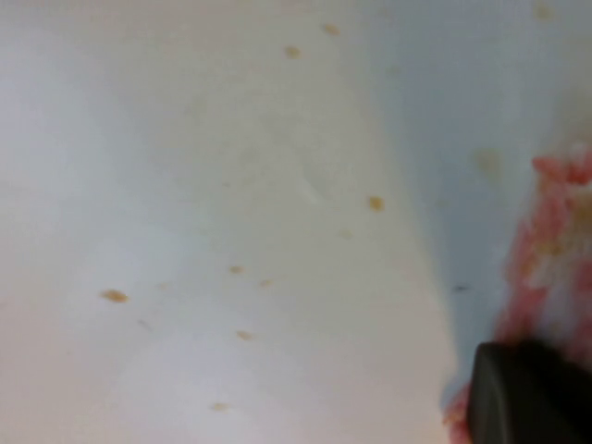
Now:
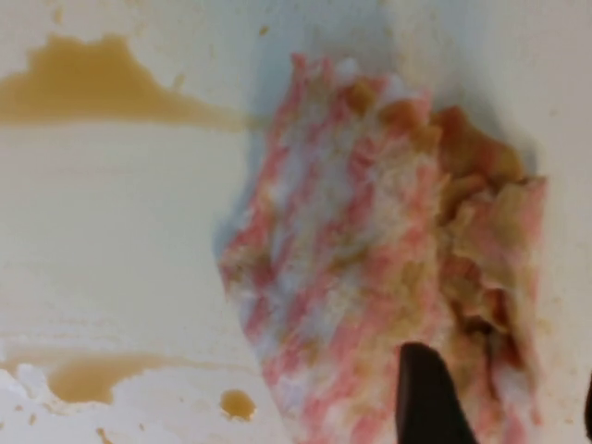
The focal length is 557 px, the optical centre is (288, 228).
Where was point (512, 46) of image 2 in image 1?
out of view
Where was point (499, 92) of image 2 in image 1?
out of view
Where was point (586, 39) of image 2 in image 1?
out of view
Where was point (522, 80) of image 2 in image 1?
out of view
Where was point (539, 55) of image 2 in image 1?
out of view
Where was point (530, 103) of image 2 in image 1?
out of view
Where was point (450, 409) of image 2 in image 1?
on the gripper
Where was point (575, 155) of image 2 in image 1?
out of view
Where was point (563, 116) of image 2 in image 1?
out of view
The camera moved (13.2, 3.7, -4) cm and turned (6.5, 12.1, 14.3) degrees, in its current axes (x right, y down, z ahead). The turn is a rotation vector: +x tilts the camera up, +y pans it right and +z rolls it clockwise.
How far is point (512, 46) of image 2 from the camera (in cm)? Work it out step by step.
In image 1: out of view, so can't triangulate
Estimated depth ≈ 18.7 cm
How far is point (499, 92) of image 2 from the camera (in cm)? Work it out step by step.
In image 1: out of view, so can't triangulate
Estimated depth ≈ 19.0 cm
